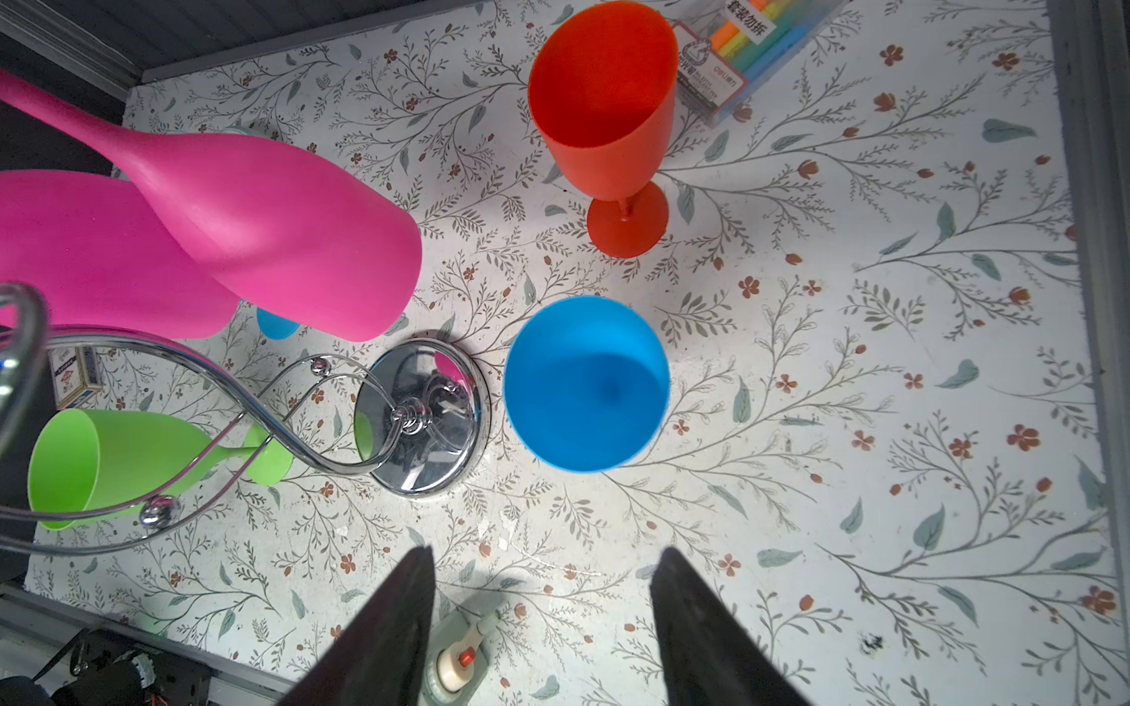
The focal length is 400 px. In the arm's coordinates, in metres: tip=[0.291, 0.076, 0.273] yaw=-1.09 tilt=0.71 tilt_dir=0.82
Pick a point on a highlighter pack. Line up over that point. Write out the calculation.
Highlighter pack: at (739, 37)
Going straight down, the gripper lands at: (624, 466)
Offset right in the picture ≈ 0.118 m
Offset up in the picture ≈ 0.348 m
Picture right, in the arm's axes = (cos(yaw), sin(yaw)) = (cos(-1.09), sin(-1.09)) = (0.462, -0.887)
Picture up, in the arm's axes = (-sin(yaw), cos(yaw)) = (0.887, 0.462)
Move = offset right * picture right + offset up * picture up = 0.118 * (0.462, -0.887) + 0.348 * (0.887, 0.462) = (0.363, 0.056) m
New position = tip + move = (0.291, 0.076) + (0.363, 0.056) = (0.654, 0.132) m
Length of the move = sqrt(0.363^2 + 0.056^2) = 0.367 m
Lined up before the move (within 0.02 m)? 0.367 >= 0.02, so no
